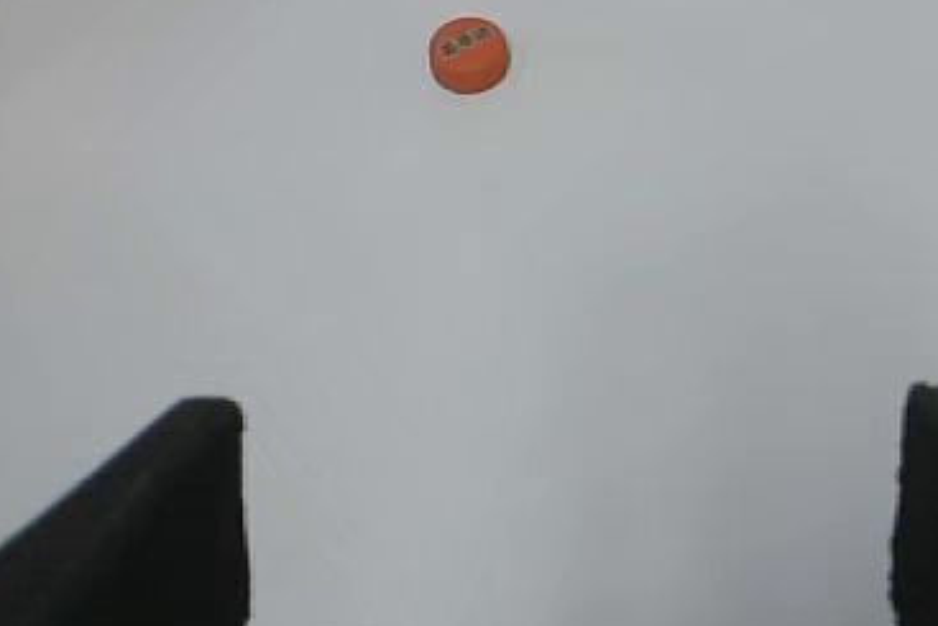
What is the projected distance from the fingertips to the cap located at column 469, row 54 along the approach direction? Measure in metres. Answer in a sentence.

Along the gripper's pointing direction, the cap located at column 469, row 54 lies ahead of the fingertips by 0.339 metres.

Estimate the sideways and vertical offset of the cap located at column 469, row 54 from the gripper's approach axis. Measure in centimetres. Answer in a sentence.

In gripper coordinates, pointing the fingers straight at the cap located at column 469, row 54 calls for a shift of 3.3 centimetres left and 5.8 centimetres down.

